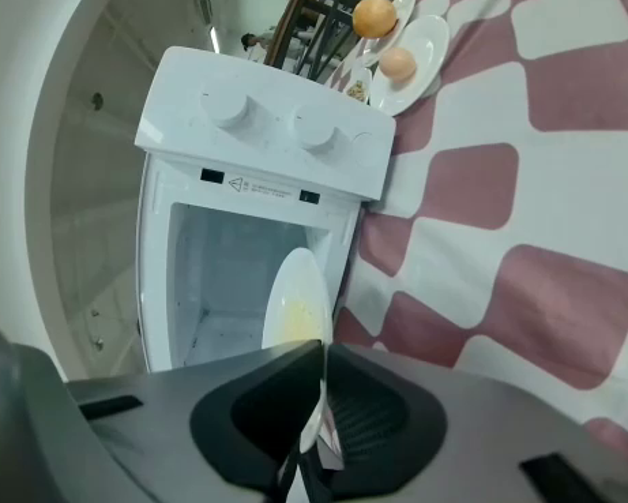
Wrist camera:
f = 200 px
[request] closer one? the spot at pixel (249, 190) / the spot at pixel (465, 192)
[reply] spot at pixel (465, 192)
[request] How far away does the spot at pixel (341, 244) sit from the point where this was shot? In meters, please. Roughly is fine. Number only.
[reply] 0.24
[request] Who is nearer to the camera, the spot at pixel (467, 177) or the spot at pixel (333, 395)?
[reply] spot at pixel (333, 395)
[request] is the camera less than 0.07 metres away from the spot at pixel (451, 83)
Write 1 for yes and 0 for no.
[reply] 0
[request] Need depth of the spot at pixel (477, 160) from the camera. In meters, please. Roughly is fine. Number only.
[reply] 0.12
